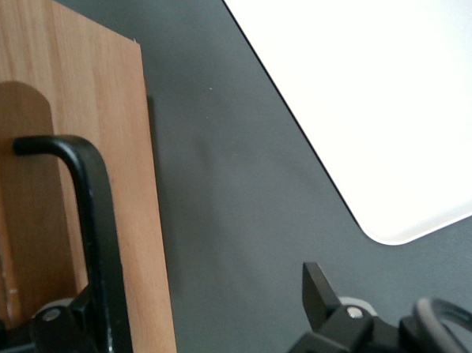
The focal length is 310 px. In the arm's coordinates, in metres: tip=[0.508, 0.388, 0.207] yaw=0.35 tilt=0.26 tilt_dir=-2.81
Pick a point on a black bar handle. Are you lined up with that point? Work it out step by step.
Black bar handle: at (99, 234)
Going straight down, the gripper lands at: (269, 184)
Offset right in the image ≈ -0.020 m
Offset up in the image ≈ 0.036 m, after correcting for the viewing angle (in raw pixels, the point is below the landing spot)
Image right, in the arm's axes = (cos(yaw), sin(yaw)) = (cos(0.35), sin(0.35)) = (0.939, 0.343)
Image up, in the arm's axes = (-sin(yaw), cos(yaw)) = (-0.343, 0.939)
Move = offset right × image right + offset up × image up = -0.020 × (0.939, 0.343) + 0.036 × (-0.343, 0.939) = (-0.031, 0.027) m
Goal = tip + move = (0.508, 0.388) + (-0.031, 0.027) = (0.477, 0.415) m
Distance to move = √((-0.031)² + 0.027²) = 0.041 m
Lined up (within 0.02 m)? 0.041 ≥ 0.02, so no
